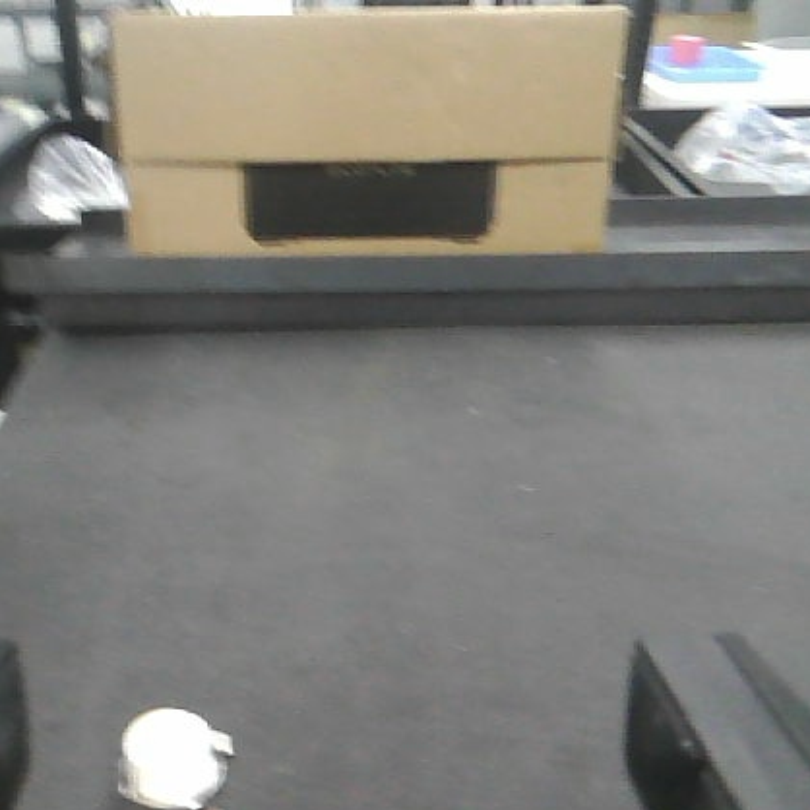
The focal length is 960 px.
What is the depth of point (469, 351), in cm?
93.3
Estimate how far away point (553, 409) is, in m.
0.834
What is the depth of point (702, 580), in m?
0.641
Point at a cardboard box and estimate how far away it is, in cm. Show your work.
Pixel: (444, 130)
Edges: (120, 135), (616, 129)
Size in pixels = √((616 - 120)² + (135 - 129)²) = 496 px
Actual size ≈ 46.4 cm
Distance from the camera = focal length · actual size / size in pixels = 960 · 46.4 / 496 = 89.8 cm
